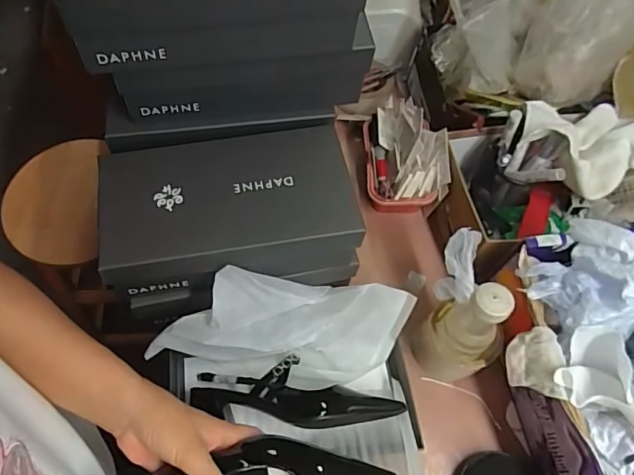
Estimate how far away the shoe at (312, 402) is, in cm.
60.4
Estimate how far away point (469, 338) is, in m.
0.54
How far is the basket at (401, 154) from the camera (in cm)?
74.8
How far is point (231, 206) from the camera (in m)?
0.56
